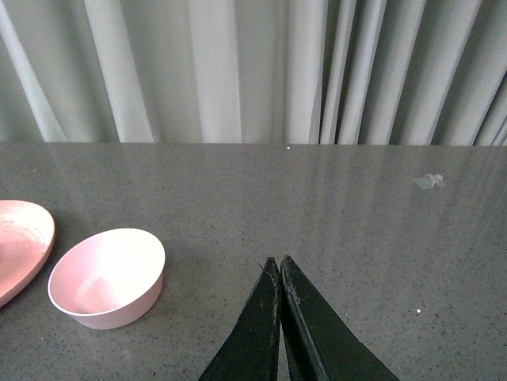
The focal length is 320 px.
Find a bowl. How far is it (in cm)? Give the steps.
Pixel: (104, 283)
Opposite edges: (49, 279), (162, 279)
Size in the image = 162 - 49 = 113 px
True size ~ 11.9 cm
Distance = focal length * true size / size in the image = 320 * 11.9 / 113 = 33.7 cm
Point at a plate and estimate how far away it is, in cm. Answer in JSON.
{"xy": [27, 225], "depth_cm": 44.6}
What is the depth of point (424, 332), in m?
0.320
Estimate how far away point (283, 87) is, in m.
0.636
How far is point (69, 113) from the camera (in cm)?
67.4
